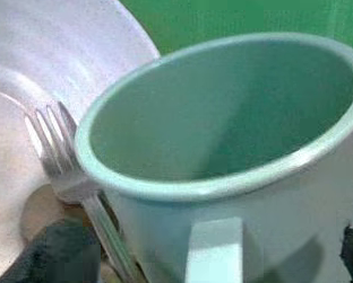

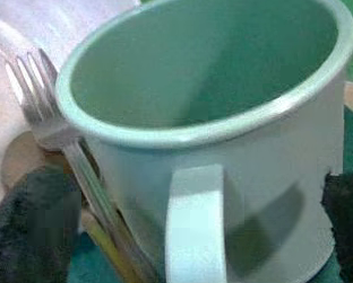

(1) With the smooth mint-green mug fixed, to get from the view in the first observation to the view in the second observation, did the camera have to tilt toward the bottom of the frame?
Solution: Yes.
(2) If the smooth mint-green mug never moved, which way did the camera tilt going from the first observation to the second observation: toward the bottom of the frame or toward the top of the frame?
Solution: Toward the bottom of the frame.
